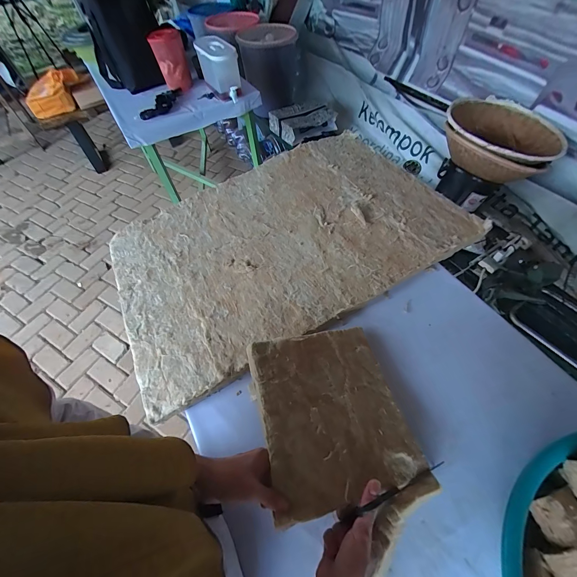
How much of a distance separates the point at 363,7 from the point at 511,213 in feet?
5.14

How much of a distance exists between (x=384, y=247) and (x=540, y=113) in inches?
44.90

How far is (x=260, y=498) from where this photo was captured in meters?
0.36

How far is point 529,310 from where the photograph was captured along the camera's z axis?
3.382 feet

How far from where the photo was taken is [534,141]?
1.17 m

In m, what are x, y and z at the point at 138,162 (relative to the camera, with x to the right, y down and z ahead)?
(-1.153, -0.972, 2.242)

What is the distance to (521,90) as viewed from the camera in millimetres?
1180

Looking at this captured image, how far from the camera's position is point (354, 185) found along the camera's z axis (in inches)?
30.81

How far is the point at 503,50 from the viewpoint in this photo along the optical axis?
3.954 ft

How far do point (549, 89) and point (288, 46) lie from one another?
141.1 cm

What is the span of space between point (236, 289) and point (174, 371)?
0.661 feet

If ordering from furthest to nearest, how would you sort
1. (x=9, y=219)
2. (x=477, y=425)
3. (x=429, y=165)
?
(x=9, y=219)
(x=429, y=165)
(x=477, y=425)

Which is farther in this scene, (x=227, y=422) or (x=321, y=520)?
(x=227, y=422)

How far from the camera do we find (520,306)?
40.83 inches

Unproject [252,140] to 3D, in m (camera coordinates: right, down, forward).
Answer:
(-0.270, -1.113, 2.197)

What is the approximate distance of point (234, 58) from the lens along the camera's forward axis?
3.770ft

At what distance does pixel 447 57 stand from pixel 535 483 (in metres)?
1.80

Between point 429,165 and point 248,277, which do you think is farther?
point 429,165

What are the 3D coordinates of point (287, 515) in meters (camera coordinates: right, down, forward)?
(-0.001, 0.285, 0.365)

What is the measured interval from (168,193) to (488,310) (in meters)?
2.13

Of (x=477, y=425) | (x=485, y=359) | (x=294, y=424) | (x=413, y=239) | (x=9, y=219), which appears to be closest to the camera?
(x=294, y=424)

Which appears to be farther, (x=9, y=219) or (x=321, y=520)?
(x=9, y=219)

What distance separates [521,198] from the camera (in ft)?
4.14
